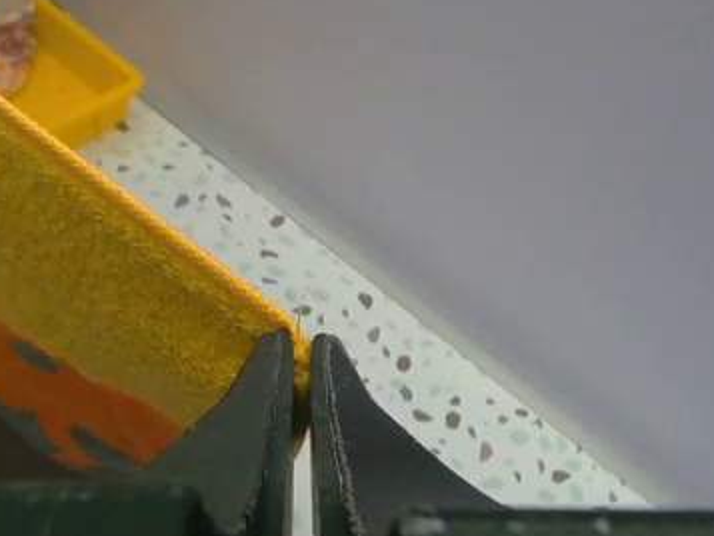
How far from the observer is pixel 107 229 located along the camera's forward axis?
0.510 feet

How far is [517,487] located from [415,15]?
0.429 m

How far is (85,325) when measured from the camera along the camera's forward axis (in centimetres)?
17.0

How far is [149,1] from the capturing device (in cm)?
85.7

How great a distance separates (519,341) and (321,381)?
0.702 metres

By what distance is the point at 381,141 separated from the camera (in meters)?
0.763

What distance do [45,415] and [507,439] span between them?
0.602 m

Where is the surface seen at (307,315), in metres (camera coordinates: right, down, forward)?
(-0.050, 0.046, 0.779)

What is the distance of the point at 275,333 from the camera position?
143 millimetres

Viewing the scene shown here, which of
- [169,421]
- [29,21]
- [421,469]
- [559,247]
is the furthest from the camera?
[29,21]

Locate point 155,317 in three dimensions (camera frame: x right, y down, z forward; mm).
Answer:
(-42, 10, 160)

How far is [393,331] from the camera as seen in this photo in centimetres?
79.6

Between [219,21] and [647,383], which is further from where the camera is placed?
[219,21]

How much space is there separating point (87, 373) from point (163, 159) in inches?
27.68

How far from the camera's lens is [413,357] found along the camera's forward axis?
78.4 cm

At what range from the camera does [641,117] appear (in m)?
0.599

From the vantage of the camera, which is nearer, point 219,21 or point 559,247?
point 559,247

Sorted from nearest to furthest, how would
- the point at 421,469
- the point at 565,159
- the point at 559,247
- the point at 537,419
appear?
the point at 421,469 → the point at 565,159 → the point at 559,247 → the point at 537,419

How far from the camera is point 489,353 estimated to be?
81.4 cm

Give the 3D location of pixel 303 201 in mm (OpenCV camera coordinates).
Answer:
(-60, -74, 864)

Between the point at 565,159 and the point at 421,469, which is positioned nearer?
the point at 421,469

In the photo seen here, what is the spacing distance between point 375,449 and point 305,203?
78.2 centimetres
